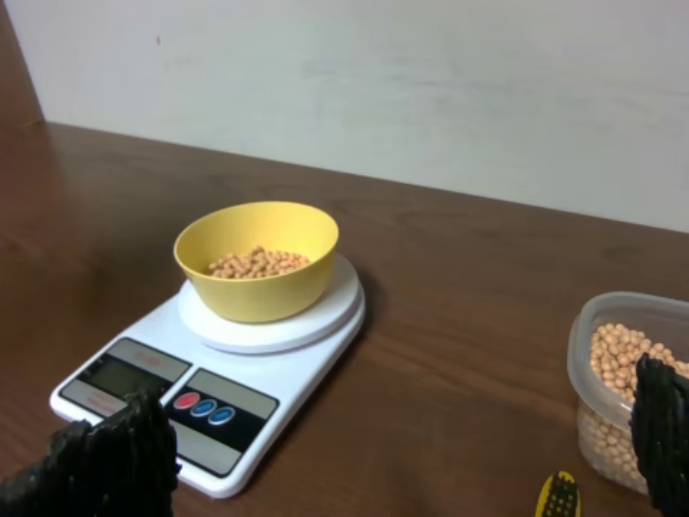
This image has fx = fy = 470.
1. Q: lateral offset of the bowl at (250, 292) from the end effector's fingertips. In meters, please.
left by 0.089 m
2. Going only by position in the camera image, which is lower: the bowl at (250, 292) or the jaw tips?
the jaw tips
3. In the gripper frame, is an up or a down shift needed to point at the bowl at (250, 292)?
down
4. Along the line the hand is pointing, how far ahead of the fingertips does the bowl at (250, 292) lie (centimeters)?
19.3 cm
